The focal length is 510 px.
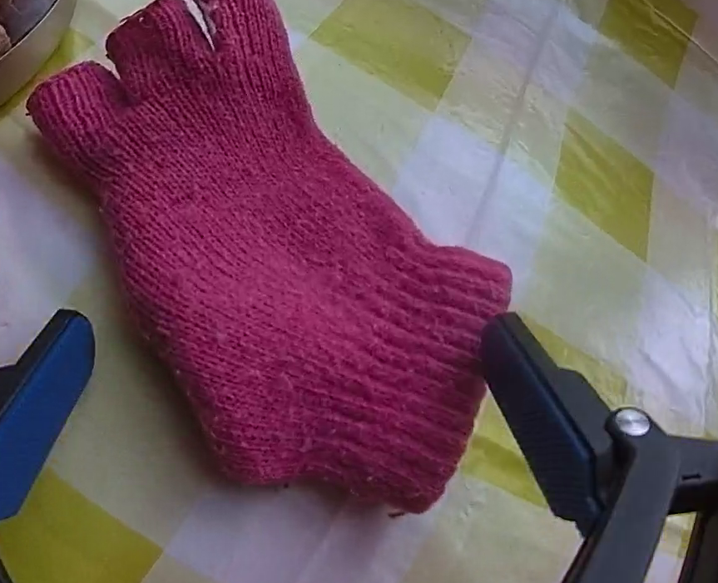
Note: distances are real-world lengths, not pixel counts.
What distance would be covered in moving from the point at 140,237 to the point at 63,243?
2.8 cm

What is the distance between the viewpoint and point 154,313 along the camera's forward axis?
10.7 centimetres

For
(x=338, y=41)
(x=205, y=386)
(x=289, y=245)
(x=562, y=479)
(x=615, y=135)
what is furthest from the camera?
(x=615, y=135)

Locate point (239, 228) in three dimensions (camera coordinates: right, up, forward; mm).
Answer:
(-30, 15, 125)

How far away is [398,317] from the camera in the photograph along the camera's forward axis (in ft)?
0.43

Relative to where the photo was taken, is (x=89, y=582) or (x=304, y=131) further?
(x=304, y=131)

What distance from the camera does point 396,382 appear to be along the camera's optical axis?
0.12 m

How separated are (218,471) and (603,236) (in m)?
0.16

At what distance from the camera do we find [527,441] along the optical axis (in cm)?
9.9

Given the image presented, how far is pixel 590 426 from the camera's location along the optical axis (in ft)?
0.27

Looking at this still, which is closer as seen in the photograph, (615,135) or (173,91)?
(173,91)

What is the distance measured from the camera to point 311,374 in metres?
0.12

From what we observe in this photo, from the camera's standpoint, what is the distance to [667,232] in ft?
0.67

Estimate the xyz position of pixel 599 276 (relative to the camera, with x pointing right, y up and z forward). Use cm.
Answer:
(9.1, 0.1, 17.9)

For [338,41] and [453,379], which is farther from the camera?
[338,41]

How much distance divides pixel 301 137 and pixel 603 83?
0.539 ft

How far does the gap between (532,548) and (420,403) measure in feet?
0.22

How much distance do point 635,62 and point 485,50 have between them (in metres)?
0.09

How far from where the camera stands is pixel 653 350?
177mm

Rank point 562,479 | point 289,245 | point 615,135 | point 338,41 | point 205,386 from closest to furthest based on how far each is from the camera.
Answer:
point 562,479 → point 205,386 → point 289,245 → point 338,41 → point 615,135

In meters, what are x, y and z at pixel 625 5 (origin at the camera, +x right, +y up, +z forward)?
(0.151, 0.141, 0.218)

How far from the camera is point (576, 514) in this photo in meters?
0.08
